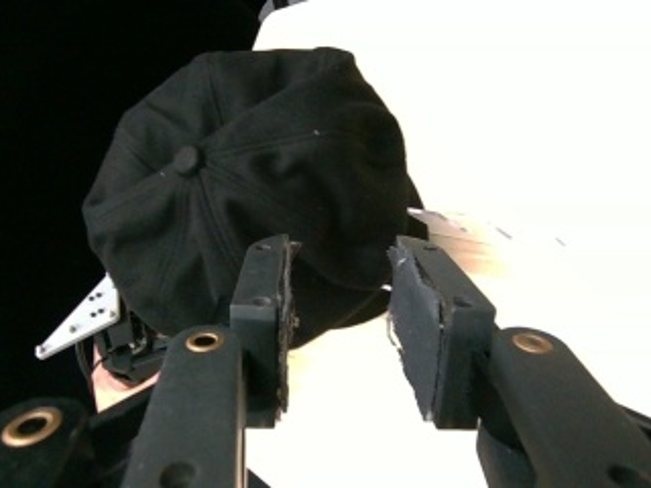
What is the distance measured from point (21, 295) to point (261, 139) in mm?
1225

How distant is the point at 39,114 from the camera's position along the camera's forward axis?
107.7 cm

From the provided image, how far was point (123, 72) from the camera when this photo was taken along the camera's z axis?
1.191 metres

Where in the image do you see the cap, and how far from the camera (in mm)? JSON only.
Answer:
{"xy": [249, 184], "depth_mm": 221}

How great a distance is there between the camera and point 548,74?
384 millimetres

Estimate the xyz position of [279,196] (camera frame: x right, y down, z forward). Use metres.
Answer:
(-0.024, -0.024, 0.224)

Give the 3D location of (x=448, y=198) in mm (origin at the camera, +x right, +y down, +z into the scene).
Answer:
(111, -42, 410)

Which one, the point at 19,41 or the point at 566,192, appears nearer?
the point at 566,192

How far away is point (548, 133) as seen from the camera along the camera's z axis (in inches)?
14.56

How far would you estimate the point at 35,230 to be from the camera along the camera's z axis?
1130mm

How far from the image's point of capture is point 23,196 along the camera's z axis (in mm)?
1092

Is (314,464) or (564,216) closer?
(564,216)

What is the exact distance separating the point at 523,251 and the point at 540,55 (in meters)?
0.176

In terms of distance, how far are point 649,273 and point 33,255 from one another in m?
1.304

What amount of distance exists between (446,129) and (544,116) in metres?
0.085

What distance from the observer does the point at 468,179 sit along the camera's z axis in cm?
40.2

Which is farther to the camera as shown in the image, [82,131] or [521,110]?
[82,131]

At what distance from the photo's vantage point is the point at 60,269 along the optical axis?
1.195 meters
